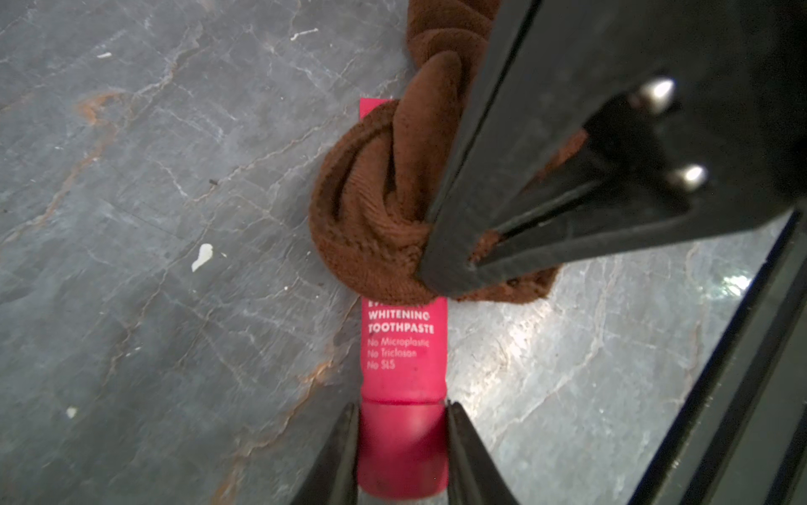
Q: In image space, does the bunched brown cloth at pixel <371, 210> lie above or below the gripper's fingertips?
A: Above.
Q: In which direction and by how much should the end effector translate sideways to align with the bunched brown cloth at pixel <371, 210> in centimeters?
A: 1 cm left.
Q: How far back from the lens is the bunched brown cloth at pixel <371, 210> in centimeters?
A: 9 cm.
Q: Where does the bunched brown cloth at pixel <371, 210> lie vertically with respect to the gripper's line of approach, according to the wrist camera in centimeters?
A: 6 cm up.
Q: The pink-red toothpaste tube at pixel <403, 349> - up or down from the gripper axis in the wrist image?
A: Up.
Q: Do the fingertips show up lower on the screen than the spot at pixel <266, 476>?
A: No.
